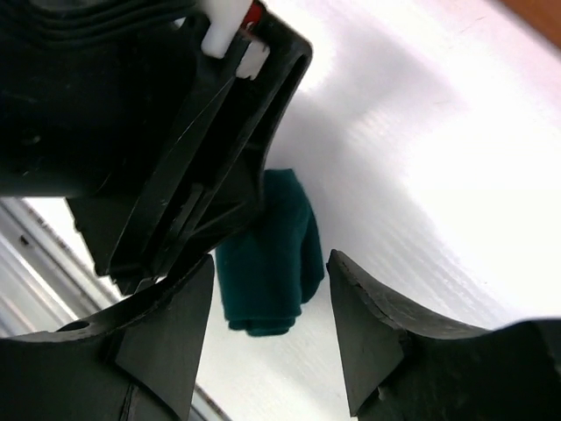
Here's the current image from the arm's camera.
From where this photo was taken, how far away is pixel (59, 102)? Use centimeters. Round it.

I'd say 7 cm.

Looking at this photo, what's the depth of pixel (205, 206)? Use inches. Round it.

Depth: 4 in.

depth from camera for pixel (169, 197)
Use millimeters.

It's about 95 mm away.

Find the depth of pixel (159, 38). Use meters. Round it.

Close to 0.08 m.

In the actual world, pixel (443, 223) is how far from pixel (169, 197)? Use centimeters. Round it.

About 16 cm apart.

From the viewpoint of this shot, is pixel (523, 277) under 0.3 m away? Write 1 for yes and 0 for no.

1

